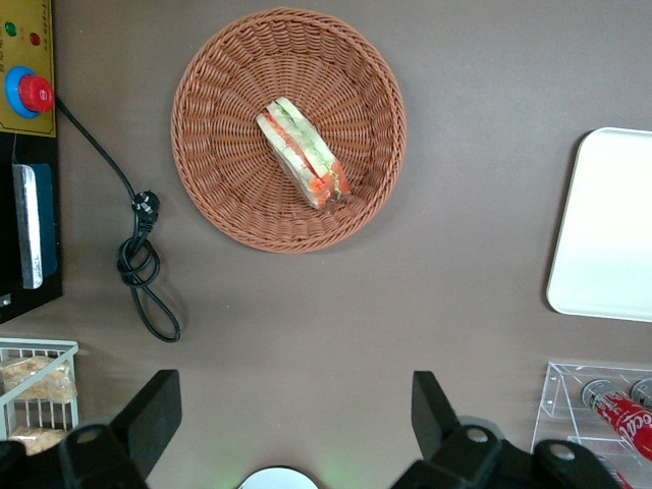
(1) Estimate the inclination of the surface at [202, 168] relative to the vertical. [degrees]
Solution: 33
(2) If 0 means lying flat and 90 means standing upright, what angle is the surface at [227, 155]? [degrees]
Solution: 1
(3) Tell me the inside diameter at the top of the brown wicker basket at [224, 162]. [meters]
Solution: 0.275
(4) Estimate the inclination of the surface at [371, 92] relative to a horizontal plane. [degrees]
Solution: 60
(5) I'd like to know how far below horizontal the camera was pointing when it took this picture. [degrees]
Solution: 79
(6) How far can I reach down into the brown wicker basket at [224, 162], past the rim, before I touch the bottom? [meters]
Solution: 0.043
